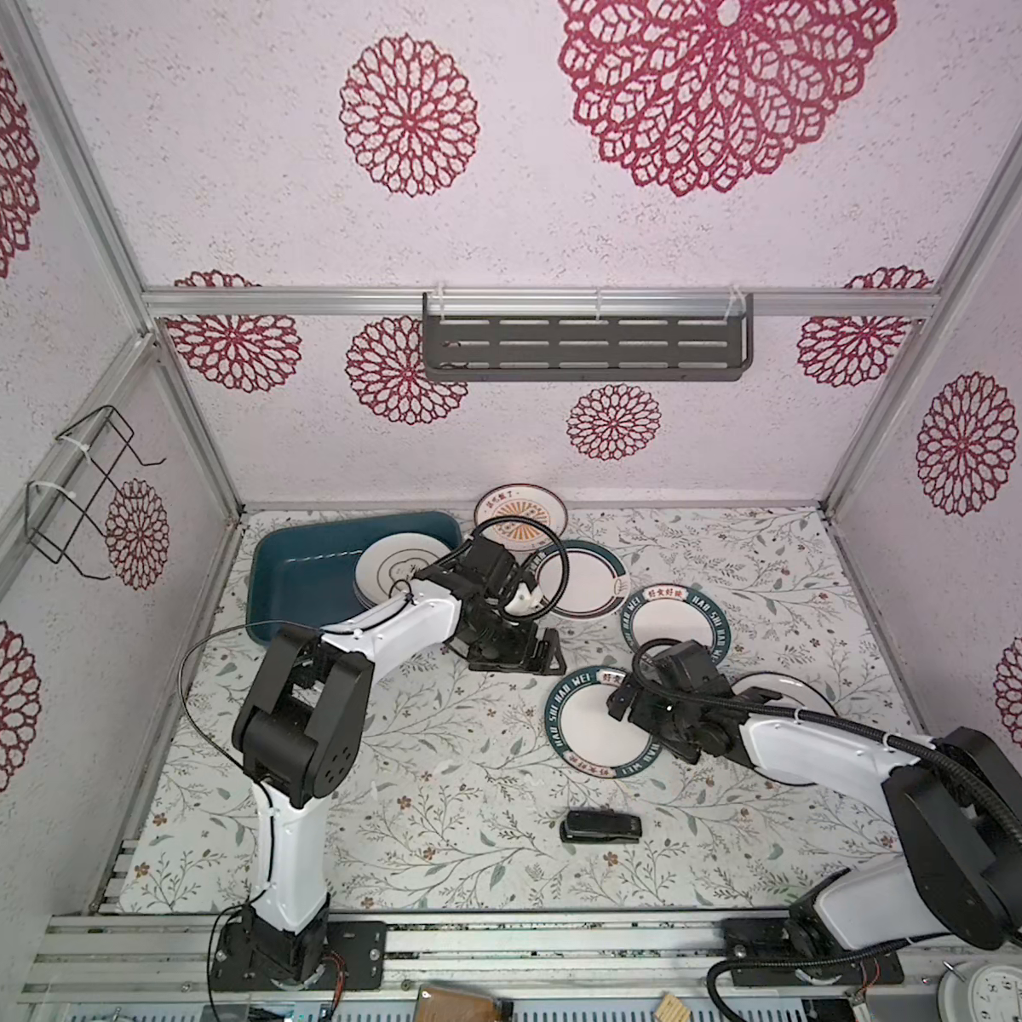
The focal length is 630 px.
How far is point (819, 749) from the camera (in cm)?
56.1
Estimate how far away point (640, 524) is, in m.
1.23
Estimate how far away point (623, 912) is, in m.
0.81
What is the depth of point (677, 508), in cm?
125.3
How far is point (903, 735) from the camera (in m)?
0.52
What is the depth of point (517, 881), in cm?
81.3
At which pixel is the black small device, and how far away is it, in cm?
(578, 825), 81.8 cm
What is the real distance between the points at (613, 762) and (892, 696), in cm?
46.7
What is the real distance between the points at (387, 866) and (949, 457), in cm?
102.1
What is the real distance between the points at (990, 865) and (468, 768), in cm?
61.6
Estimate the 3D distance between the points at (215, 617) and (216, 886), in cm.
44.6
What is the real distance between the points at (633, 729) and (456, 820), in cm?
28.9
